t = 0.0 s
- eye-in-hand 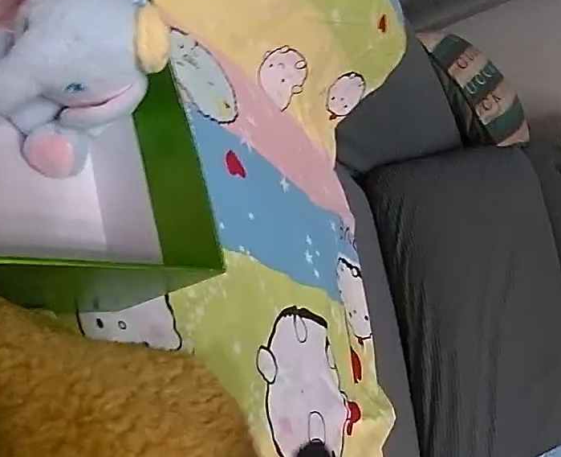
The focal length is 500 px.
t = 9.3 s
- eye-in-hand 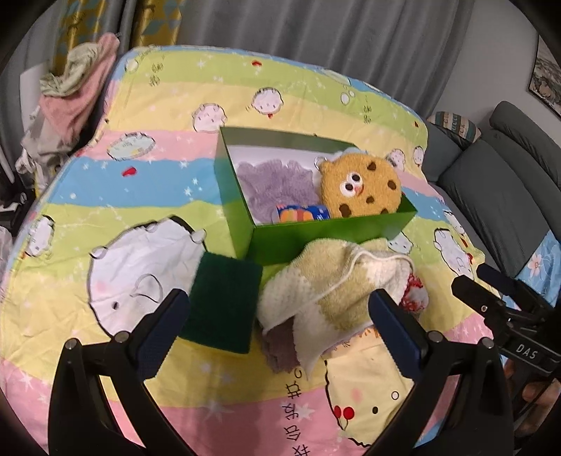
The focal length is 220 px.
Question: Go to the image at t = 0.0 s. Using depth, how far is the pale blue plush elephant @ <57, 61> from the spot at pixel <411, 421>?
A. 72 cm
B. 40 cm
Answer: A

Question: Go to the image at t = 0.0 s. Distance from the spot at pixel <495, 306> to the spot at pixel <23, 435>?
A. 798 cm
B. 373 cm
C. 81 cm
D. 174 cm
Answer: C

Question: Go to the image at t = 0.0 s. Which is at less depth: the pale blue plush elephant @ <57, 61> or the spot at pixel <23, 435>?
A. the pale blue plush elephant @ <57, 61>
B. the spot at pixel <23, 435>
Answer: B

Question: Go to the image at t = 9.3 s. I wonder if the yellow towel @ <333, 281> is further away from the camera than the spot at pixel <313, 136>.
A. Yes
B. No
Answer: B

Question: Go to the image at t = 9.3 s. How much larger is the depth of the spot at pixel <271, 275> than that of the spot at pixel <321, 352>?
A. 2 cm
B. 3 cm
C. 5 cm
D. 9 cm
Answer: D

